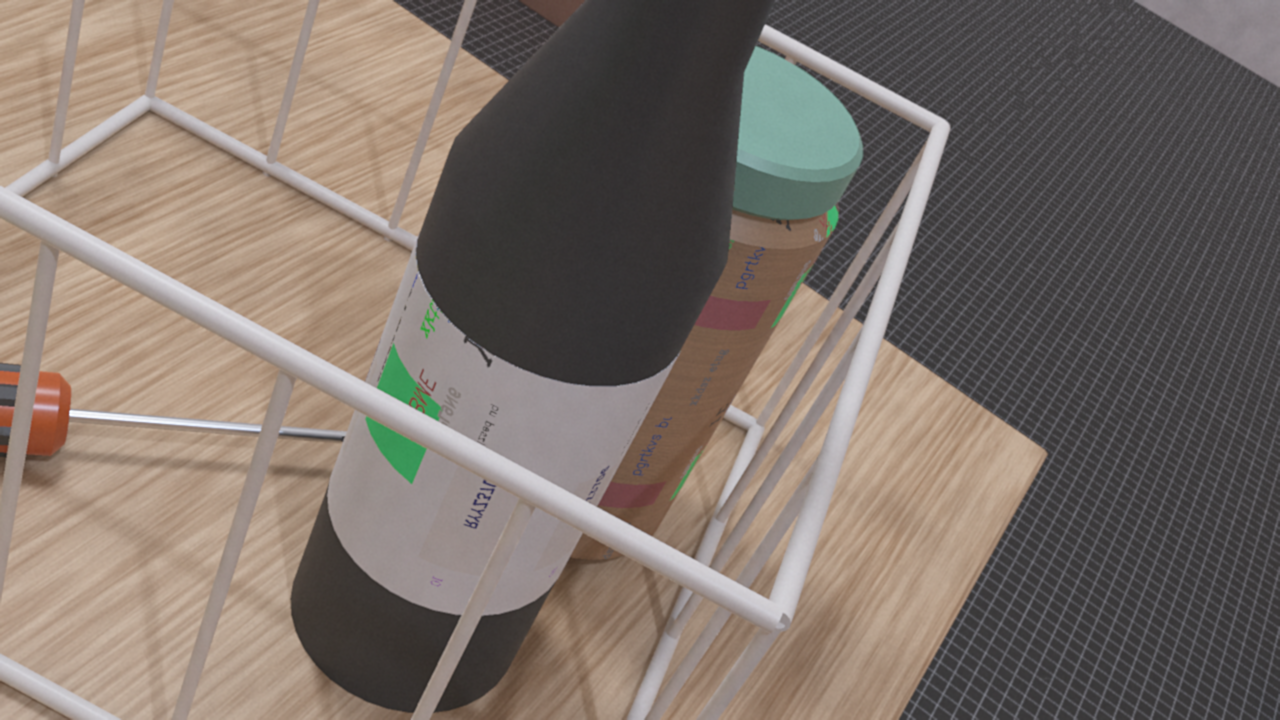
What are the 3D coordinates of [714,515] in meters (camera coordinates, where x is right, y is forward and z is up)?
(0.023, 0.440, -0.047)

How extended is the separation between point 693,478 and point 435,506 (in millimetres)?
159

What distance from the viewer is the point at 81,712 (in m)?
0.316

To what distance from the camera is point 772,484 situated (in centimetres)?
35.7

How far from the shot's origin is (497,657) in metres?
0.352

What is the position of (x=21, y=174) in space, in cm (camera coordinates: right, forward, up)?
(-18.7, 44.0, 5.6)

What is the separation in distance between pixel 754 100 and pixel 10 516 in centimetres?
18.6

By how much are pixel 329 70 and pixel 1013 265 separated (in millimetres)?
1682

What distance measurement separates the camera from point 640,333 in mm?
280

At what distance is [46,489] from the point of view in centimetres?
36.1

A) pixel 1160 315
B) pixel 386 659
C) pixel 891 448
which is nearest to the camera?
pixel 386 659

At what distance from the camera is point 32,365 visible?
262mm

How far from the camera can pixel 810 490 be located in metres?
0.268

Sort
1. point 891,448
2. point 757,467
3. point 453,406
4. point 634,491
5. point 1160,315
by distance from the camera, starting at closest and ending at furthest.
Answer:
point 453,406, point 634,491, point 757,467, point 891,448, point 1160,315

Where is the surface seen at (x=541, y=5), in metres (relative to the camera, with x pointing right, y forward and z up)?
(-0.142, 2.090, 0.510)

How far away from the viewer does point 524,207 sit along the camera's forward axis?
0.875ft

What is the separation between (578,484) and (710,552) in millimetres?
125

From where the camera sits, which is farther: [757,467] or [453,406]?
[757,467]

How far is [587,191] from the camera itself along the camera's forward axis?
26.3 cm

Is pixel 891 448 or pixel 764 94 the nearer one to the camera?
pixel 764 94

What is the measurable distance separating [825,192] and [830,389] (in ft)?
0.149

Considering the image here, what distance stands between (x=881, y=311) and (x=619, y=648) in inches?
5.10

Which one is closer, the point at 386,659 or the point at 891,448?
the point at 386,659
